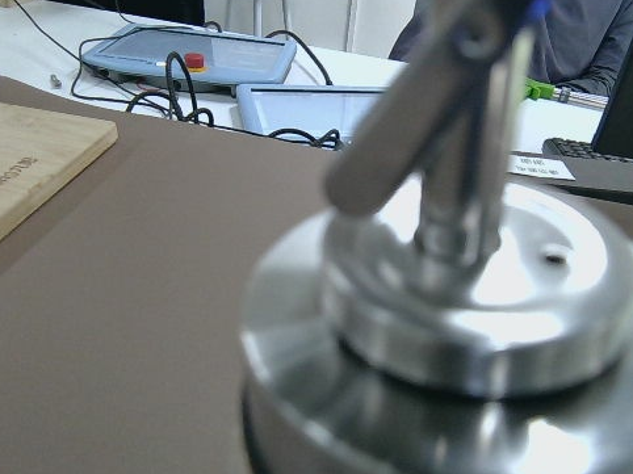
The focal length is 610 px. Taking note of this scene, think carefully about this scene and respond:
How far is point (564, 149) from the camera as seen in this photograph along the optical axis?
813 millimetres

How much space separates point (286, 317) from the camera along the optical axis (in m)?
0.129

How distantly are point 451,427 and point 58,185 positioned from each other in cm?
39.8

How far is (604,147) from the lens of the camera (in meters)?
0.532

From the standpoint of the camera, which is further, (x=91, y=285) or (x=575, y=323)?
(x=91, y=285)

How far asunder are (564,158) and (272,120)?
1.184 feet

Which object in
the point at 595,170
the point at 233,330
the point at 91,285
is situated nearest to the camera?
the point at 233,330

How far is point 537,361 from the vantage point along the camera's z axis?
0.103 m

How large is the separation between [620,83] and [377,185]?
18.99 inches

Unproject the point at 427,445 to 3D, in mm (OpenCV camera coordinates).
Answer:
(19, 36, 104)

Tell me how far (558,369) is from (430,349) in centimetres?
2.3

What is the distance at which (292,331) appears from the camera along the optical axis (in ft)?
0.412

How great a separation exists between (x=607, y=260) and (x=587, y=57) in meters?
1.466

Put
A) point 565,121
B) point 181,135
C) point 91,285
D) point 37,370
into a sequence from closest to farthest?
point 37,370 < point 91,285 < point 181,135 < point 565,121

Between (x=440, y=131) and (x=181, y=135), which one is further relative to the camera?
(x=181, y=135)

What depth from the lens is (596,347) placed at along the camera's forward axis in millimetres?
106

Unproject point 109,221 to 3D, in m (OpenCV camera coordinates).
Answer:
(-0.138, -0.010, 0.419)

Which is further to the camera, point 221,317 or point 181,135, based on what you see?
point 181,135

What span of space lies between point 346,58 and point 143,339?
0.933m

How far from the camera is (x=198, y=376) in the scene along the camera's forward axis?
30.8 centimetres

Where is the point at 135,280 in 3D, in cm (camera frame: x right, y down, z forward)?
(-10.7, 2.6, 36.8)

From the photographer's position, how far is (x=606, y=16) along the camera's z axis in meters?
1.375

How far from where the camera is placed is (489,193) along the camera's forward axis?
11.1 centimetres
